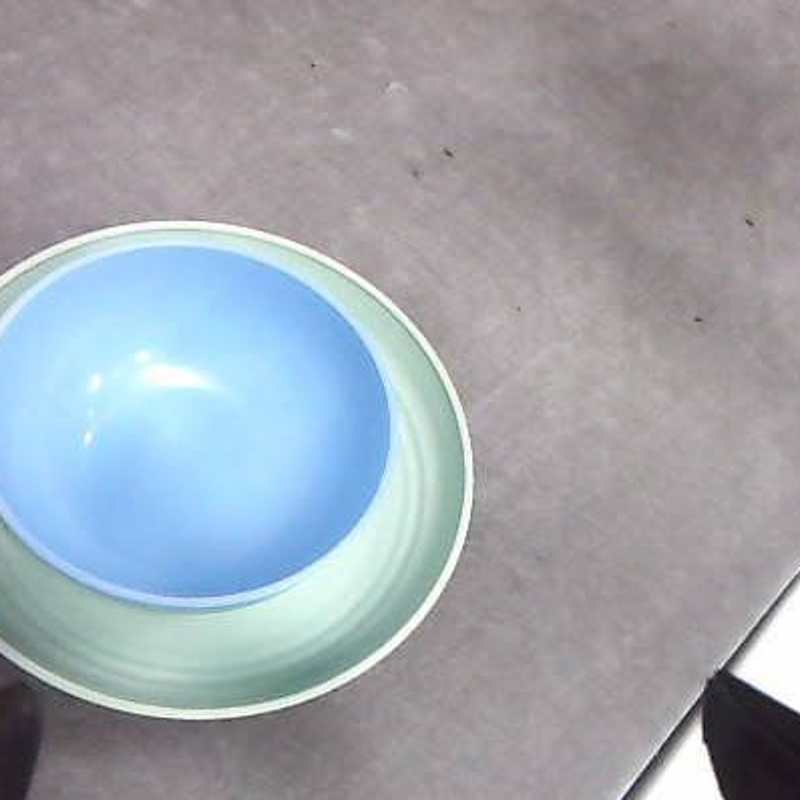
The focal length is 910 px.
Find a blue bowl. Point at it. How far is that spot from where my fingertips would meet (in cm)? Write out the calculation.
Where the fingertips would meet: pixel (382, 702), depth ≈ 12.3 cm
Blue bowl: pixel (179, 411), depth ≈ 35.3 cm
Forward = object depth − fingertip depth = 35.3 − 12.3 = 23.0 cm
Right of the fingertips ≈ -7.6 cm
Down from the fingertips ≈ -5.8 cm
Total distance = √(forward² + right² + down²) = √(23.0² + (-7.6)² + (-5.8)²) = 24.9 cm
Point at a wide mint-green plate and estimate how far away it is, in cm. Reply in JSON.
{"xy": [268, 654], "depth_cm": 29.8}
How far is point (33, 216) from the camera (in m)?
0.386
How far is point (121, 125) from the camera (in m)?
0.417
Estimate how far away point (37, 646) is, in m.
0.277
